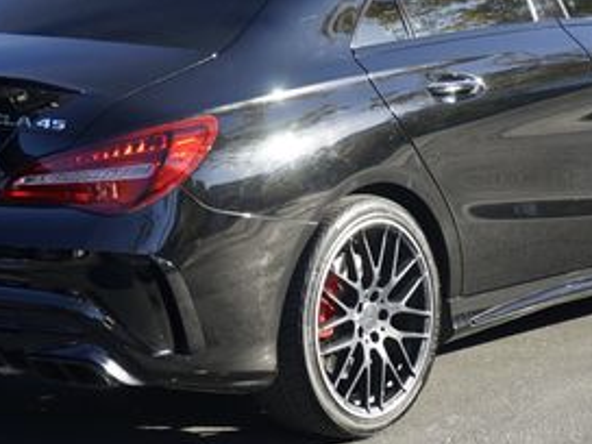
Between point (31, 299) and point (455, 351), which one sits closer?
point (31, 299)

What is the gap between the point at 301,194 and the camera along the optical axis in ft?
22.7

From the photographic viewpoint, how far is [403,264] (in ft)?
23.8

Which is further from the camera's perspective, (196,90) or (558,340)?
(558,340)

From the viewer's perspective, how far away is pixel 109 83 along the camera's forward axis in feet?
22.3

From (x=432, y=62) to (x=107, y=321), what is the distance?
148cm

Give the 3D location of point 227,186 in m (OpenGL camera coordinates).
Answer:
(-0.19, 0.10, -6.74)

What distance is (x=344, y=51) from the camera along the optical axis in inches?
285

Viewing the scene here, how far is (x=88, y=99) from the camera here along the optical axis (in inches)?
265

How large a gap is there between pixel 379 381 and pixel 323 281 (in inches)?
15.1

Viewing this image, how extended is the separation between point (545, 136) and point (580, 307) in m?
1.16

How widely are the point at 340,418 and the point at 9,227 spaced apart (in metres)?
1.12

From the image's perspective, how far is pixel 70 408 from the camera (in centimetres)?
749

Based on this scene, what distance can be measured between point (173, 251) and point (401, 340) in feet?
3.02

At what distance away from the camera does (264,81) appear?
695 cm

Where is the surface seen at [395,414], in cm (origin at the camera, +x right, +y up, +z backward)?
(29, -56, -715)

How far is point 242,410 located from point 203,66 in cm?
115

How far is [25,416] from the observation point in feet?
24.3

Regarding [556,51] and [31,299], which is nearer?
[31,299]

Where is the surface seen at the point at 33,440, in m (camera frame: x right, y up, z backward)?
(-0.77, -0.64, -7.13)

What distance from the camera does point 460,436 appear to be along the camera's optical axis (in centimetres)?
709
